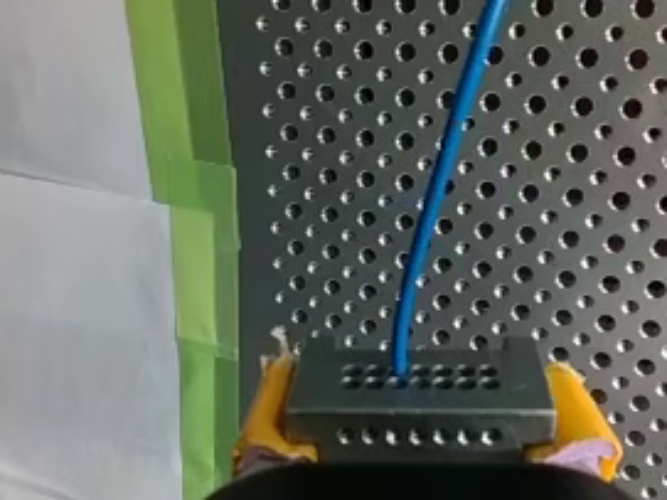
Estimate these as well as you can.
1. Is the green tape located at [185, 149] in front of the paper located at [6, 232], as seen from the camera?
yes
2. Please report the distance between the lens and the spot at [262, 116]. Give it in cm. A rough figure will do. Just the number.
38
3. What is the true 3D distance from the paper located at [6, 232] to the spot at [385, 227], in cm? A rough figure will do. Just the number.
25
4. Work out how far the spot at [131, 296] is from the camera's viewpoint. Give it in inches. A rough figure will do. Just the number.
18
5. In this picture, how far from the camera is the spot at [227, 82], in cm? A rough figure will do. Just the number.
38
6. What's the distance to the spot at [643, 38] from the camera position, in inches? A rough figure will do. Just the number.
12
